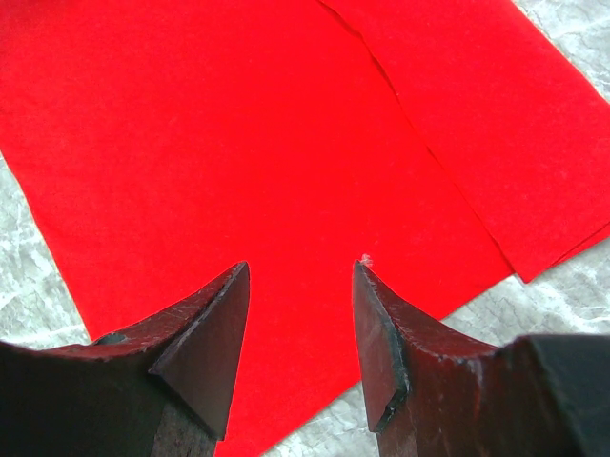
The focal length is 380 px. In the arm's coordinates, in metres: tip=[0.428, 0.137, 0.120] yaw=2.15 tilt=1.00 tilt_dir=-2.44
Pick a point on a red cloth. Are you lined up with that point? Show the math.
Red cloth: at (187, 138)
Going straight down, the gripper lands at: (335, 271)
Offset right in the picture ≈ -0.112 m
Offset up in the picture ≈ 0.099 m
Picture right, in the arm's axes = (cos(yaw), sin(yaw)) = (cos(2.15), sin(2.15)) = (-0.547, 0.837)
Picture up, in the arm's axes = (-sin(yaw), cos(yaw)) = (-0.837, -0.547)
Move = offset right · picture right + offset up · picture up = -0.112 · (-0.547, 0.837) + 0.099 · (-0.837, -0.547) = (-0.022, -0.148) m
Goal = tip + move = (0.428, 0.137) + (-0.022, -0.148) = (0.406, -0.011) m
Distance to move = √((-0.022)² + (-0.148)²) = 0.150 m
Lined up (within 0.02 m)? 0.150 ≥ 0.02, so no
